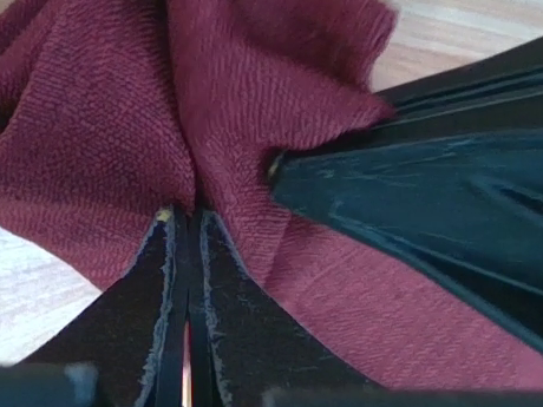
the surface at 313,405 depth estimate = 0.03m
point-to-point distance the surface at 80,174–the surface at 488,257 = 0.07m
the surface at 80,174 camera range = 0.14m
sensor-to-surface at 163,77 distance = 0.14m
